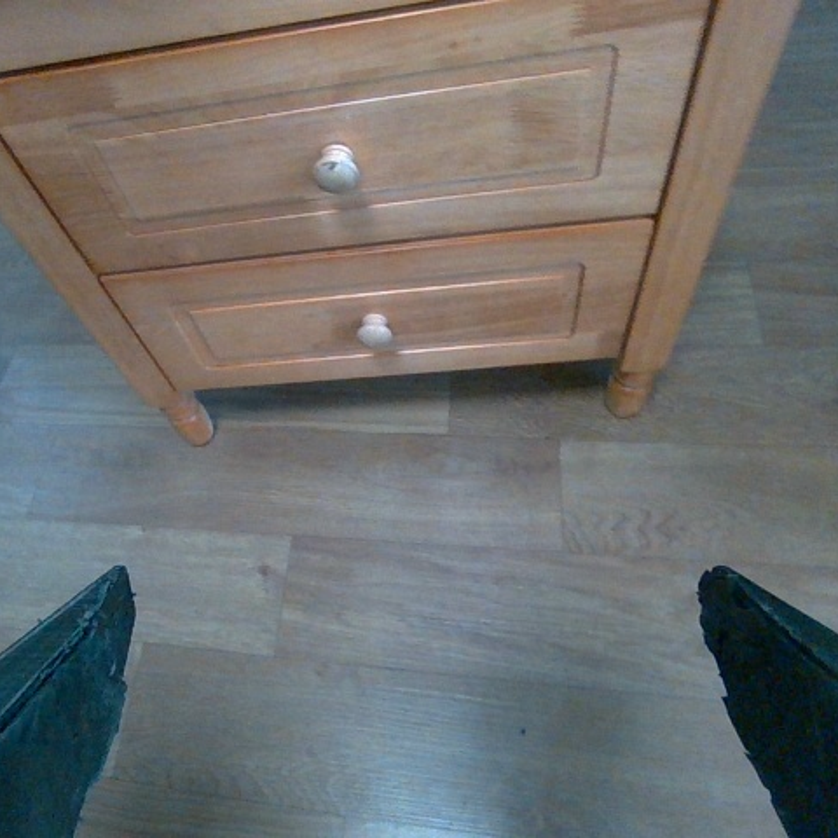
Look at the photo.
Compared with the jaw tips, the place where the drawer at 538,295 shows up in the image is higher.
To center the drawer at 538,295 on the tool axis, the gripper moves 12.3 centimetres to the right and 9.2 centimetres down.
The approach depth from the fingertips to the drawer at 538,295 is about 38.7 centimetres.
